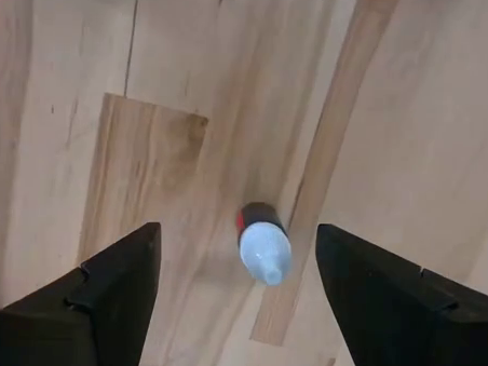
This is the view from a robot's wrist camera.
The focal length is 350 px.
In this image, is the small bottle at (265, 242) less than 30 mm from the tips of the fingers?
Yes
